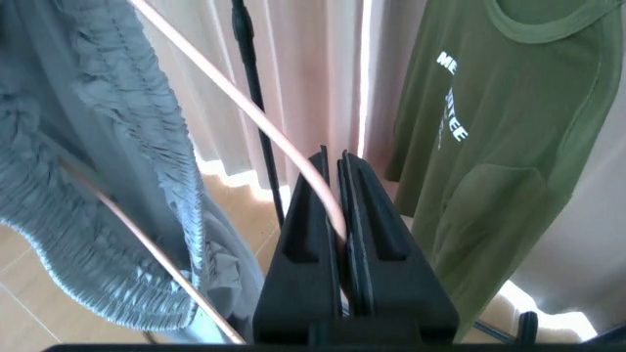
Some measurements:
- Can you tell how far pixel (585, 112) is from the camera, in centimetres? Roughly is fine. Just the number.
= 19
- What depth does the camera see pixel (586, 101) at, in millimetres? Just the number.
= 185
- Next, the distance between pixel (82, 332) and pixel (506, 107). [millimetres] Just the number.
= 1282
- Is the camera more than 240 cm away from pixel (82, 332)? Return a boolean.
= false
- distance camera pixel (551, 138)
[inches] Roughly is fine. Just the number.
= 8
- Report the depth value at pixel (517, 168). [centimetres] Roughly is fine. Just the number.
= 24
